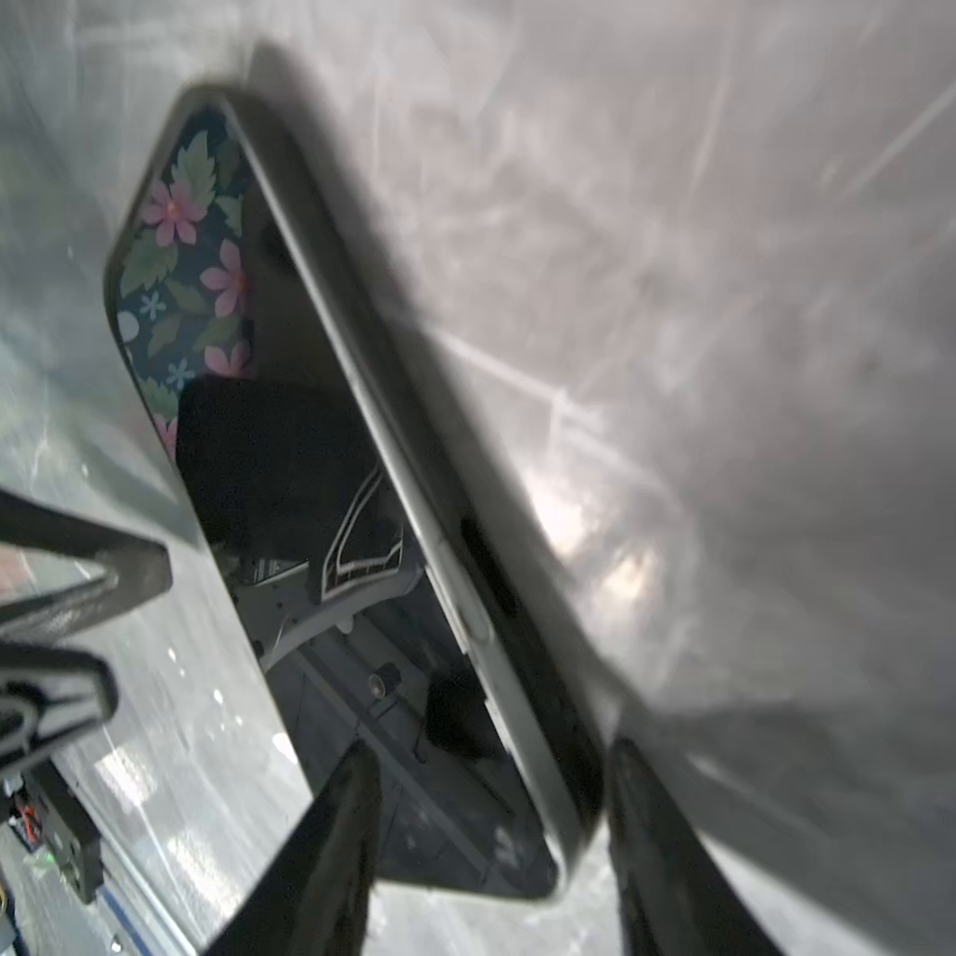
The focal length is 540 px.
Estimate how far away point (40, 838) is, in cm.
35.3
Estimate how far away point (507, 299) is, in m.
0.087
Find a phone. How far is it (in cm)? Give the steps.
Position in the image: (393, 635)
Edge pixels: (154, 154), (516, 897)
Span in pixels = √((516 − 154)² + (897 − 154)²) = 826 px
Actual span ≈ 15.6 cm
Distance from the camera = focal length × actual span / span in pixels = 540 × 15.6 / 826 = 10.2 cm
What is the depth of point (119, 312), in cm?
12.5
